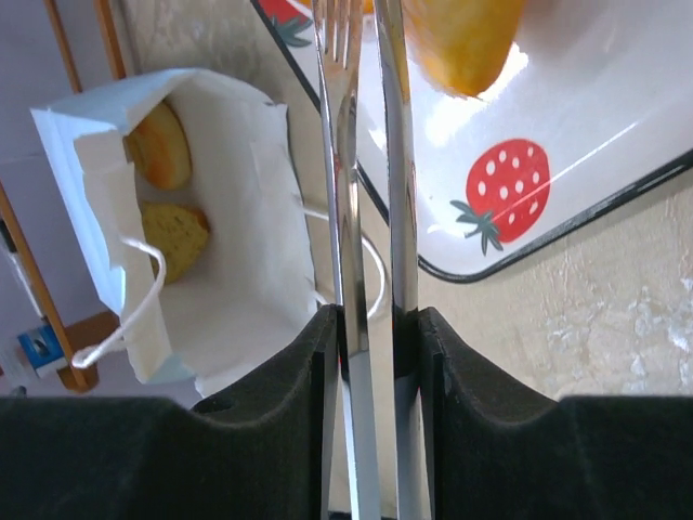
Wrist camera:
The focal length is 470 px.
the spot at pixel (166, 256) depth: 51.4 cm
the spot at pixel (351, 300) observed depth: 13.4 cm
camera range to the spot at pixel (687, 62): 14.8 cm
